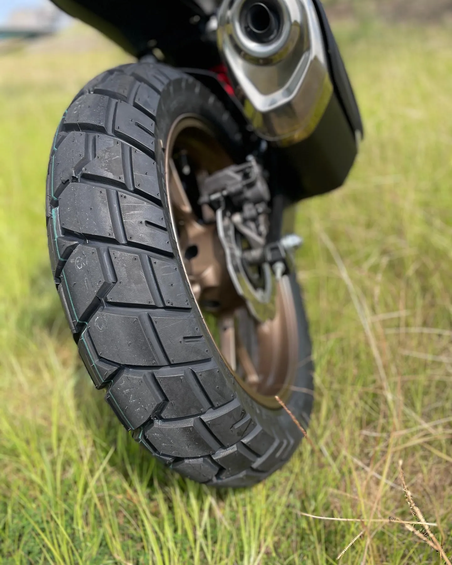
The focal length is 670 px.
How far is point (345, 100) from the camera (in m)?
0.916
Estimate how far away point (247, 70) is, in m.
0.867
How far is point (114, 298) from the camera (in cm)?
69.7
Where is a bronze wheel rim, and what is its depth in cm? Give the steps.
Location: (212, 279)
Endpoints: (172, 126), (276, 408)
Size in the image = sqrt((276 - 172)^2 + (408 - 126)^2) = 301 px
Real size ≈ 44.3 cm
Distance = focal length * real size / size in the image = 670 * 44.3 / 301 = 98.6 cm
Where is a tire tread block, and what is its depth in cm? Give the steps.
Location: (83, 281)
Endpoints: (78, 322), (87, 245)
Size in the image = sqrt((87 - 78)^2 + (322 - 245)^2) = 78 px
Real size ≈ 8.1 cm
Distance = focal length * real size / size in the image = 670 * 8.1 / 78 = 69.6 cm
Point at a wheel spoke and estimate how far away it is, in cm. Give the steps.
Location: (178, 193)
Endpoints: (169, 159), (186, 218)
Size in the image = sqrt((186 - 169)^2 + (218 - 159)^2) = 61 px
Real size ≈ 8.4 cm
Distance = focal length * real size / size in the image = 670 * 8.4 / 61 = 92.3 cm
